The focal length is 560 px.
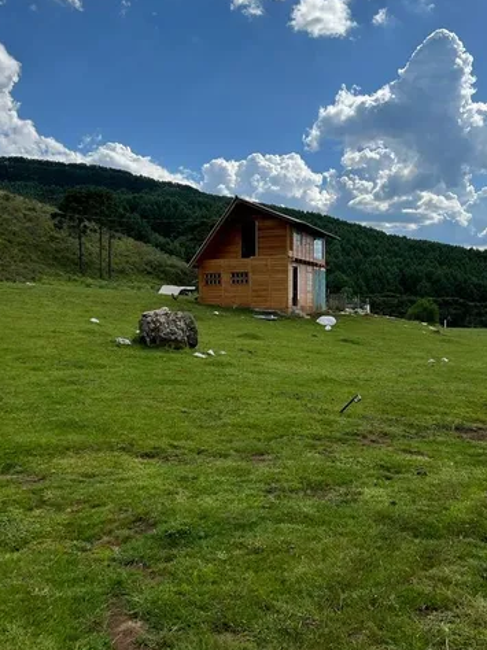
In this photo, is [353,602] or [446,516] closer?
[353,602]

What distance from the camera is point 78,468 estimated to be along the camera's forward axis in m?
10.6

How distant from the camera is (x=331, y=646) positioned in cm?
526

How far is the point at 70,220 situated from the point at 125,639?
7751cm

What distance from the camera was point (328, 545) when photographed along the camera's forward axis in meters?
7.34

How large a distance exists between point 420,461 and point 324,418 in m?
3.61

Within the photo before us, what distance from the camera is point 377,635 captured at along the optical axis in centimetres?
541

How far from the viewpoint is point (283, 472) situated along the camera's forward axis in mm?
10407

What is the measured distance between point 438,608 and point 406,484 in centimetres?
406

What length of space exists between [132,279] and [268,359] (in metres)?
52.5

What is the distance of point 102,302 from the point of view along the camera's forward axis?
124ft

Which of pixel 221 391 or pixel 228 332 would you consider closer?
pixel 221 391

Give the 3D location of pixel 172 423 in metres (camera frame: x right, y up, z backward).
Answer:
(-1.72, -2.38, -13.76)

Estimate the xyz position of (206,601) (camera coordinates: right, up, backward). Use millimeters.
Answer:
(-390, -2945, -6028)

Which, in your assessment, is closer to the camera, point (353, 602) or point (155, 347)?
point (353, 602)

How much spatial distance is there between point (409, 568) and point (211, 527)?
107 inches

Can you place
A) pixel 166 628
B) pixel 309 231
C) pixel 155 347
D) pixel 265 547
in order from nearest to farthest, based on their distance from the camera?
pixel 166 628
pixel 265 547
pixel 155 347
pixel 309 231

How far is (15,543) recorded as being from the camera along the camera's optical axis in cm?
755

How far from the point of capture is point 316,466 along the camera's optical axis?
35.2 feet

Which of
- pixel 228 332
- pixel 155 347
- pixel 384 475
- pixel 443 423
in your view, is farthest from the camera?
pixel 228 332

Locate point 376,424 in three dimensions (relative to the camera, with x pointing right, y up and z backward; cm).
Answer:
(349, -261, -1461)

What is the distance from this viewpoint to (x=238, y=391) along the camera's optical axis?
17.5 metres

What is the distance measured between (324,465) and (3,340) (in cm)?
1625
